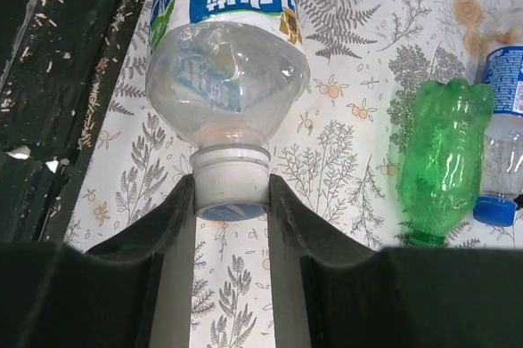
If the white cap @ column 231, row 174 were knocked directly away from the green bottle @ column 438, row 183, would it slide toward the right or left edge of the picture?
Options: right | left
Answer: left
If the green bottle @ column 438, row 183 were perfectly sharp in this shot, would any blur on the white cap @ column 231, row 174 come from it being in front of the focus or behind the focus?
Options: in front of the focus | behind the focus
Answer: in front of the focus
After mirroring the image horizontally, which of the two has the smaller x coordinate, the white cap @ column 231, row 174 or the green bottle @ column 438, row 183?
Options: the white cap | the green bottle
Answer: the green bottle
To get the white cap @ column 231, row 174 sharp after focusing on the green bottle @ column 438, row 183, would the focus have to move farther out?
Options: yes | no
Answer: no
